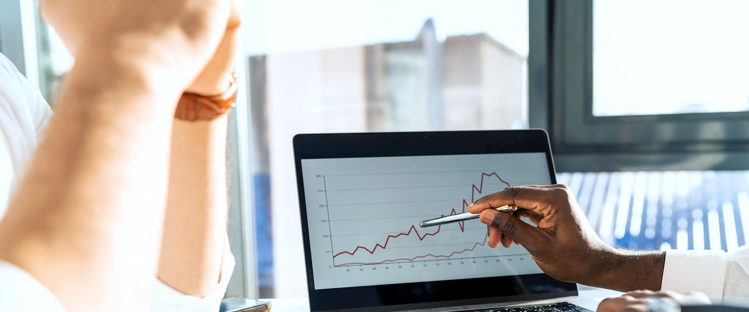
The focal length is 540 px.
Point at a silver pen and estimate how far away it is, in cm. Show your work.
Pixel: (461, 217)
Edges: (419, 224), (517, 206)
Span in pixels = √((517 - 419)² + (224 - 206)²) = 100 px
Actual span ≈ 11.5 cm
Depth = focal length × actual span / span in pixels = 540 × 11.5 / 100 = 62.1 cm
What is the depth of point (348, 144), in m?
0.687
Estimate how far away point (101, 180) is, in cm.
25.5
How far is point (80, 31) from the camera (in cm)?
27.5
